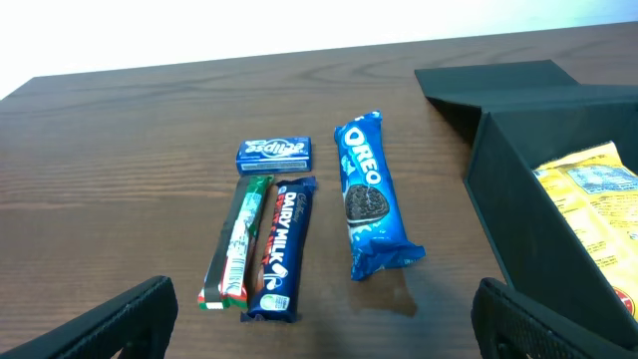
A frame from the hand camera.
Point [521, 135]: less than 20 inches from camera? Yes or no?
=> yes
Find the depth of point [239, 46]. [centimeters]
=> Estimated at 58.8 centimeters.
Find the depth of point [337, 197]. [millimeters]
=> Roughly 315 millimeters from the viewpoint.
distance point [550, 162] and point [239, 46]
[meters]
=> Around 0.519 meters, point to point.
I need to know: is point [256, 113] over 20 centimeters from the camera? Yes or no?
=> yes
